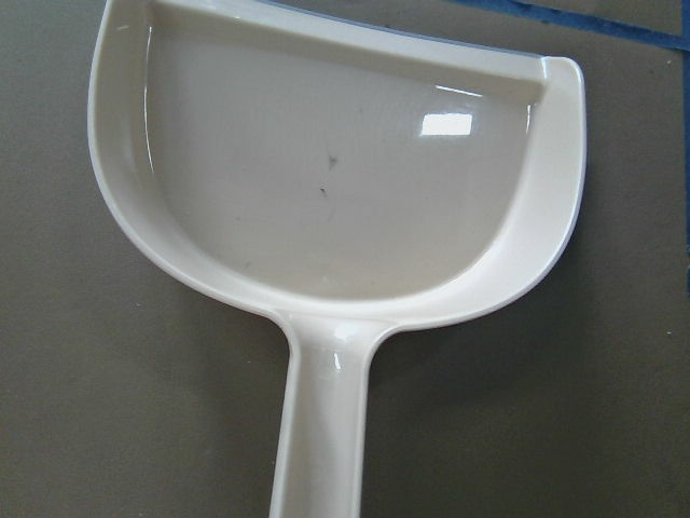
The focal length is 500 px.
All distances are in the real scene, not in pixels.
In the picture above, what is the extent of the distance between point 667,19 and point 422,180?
0.209 meters

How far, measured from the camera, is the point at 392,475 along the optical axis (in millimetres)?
260

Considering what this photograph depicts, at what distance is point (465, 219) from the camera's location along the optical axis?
0.280 meters

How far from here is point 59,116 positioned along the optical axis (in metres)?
0.262

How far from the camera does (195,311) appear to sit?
25.9 cm

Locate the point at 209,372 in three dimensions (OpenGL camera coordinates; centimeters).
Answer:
(-6.9, -5.7, -25.6)

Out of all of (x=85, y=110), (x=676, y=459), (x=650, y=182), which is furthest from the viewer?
(x=650, y=182)

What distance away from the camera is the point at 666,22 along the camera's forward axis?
326 mm

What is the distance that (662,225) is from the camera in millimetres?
305

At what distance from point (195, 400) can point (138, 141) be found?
0.136 metres

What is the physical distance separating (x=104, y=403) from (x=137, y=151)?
127 mm

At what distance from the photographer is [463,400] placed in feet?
0.890

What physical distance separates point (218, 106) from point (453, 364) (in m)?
0.188

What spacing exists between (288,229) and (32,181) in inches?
5.23

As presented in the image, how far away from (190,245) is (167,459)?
0.107 m

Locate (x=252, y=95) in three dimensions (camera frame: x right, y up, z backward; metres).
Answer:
(-0.050, 0.090, -0.272)

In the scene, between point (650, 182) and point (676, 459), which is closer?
point (676, 459)

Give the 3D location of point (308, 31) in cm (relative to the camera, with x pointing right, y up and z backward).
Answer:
(-2.0, 12.6, -27.6)

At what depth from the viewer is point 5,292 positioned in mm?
250

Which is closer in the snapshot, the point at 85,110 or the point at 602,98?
the point at 85,110

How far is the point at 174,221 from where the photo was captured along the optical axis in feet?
0.844

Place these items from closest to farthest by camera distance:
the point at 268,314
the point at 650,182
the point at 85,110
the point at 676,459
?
the point at 268,314 → the point at 85,110 → the point at 676,459 → the point at 650,182

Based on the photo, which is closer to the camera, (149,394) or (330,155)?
(149,394)
